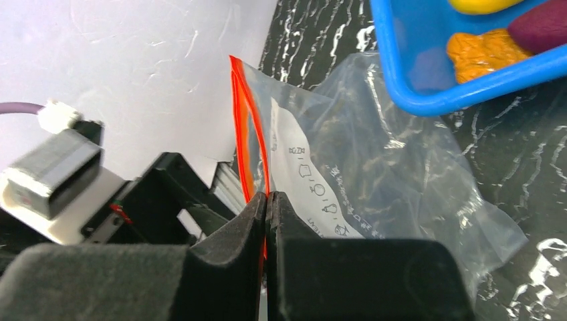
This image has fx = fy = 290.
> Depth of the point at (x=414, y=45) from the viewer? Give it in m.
Looks like 0.284 m.
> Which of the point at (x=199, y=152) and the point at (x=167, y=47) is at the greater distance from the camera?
The point at (x=199, y=152) is the more distant one.
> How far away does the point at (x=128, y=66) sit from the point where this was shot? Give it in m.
Approximately 0.536 m.
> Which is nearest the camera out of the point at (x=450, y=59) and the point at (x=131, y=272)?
That would be the point at (x=131, y=272).
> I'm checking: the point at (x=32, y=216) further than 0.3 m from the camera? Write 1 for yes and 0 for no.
0
